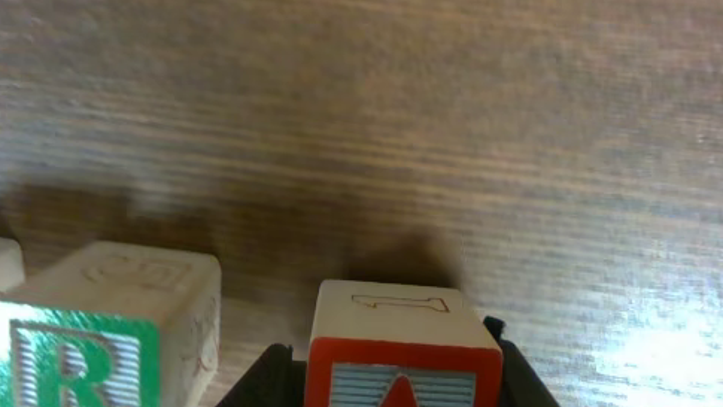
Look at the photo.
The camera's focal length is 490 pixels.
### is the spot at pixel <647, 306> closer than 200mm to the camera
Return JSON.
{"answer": true}

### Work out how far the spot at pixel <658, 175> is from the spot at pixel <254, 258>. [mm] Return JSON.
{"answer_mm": 88}

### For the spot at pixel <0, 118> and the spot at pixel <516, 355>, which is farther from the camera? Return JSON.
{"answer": "spot at pixel <0, 118>"}

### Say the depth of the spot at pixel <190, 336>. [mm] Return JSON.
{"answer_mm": 94}

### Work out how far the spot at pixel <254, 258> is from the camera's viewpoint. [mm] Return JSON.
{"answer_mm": 109}

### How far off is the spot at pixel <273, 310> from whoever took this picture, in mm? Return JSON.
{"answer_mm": 112}

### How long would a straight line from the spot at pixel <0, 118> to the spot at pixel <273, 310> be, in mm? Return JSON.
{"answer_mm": 73}

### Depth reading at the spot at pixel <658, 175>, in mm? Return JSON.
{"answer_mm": 100}

